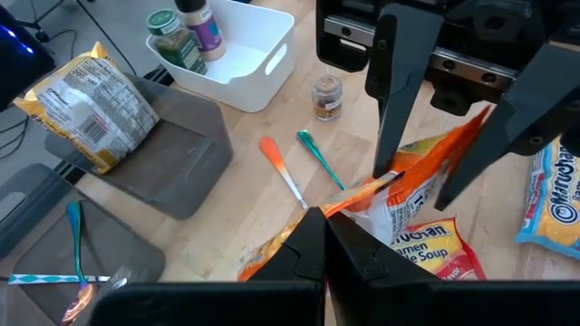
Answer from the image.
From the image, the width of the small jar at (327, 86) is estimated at 38 mm.
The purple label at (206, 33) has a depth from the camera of 461 mm.
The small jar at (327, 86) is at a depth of 375 mm.
